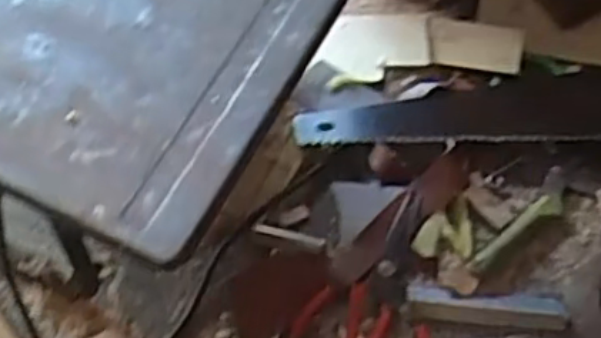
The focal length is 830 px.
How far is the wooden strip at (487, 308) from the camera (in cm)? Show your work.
Edge pixels: (405, 300), (570, 316)
True size ≈ 12.2 cm
Size in the image = √((570 − 405)² + (316 − 300)²) = 166 px
Depth = focal length × true size ÷ size in the image = 830 × 12.2 ÷ 166 = 61.0 cm
